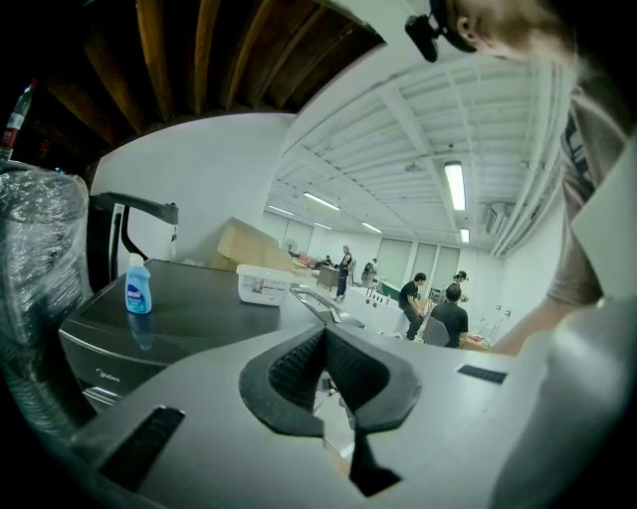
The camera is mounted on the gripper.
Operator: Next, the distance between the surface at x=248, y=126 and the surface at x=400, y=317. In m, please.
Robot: 3.745
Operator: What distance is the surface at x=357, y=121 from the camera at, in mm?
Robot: 1418
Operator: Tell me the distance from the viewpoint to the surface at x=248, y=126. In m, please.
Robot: 1.167
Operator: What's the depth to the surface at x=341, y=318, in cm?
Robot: 111.9
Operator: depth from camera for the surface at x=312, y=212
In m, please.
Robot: 5.134
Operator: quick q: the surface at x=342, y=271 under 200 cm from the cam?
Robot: no
